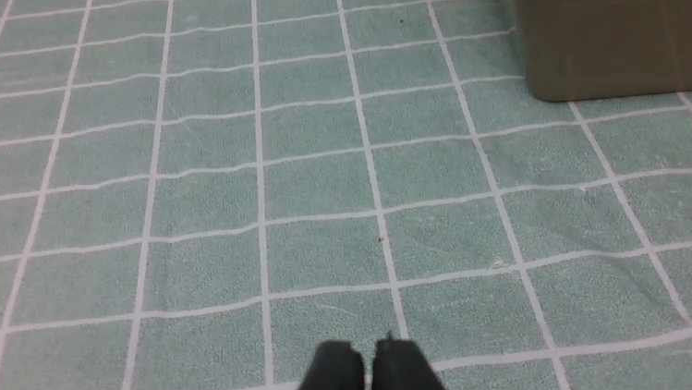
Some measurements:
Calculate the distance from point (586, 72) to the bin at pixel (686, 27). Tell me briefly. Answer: Roughly 4.3 cm.
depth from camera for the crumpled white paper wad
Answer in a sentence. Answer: I can't find the crumpled white paper wad in this picture.
